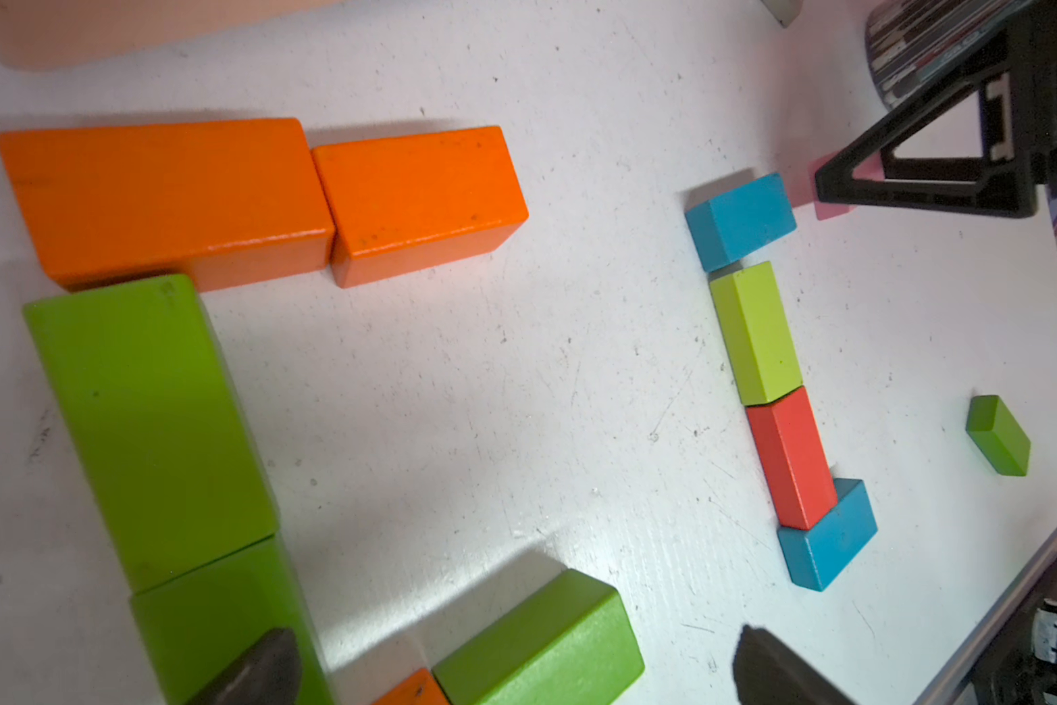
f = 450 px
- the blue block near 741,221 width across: 2.8 centimetres.
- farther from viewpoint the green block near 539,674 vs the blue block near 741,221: The blue block.
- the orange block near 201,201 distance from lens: 10.4 centimetres.
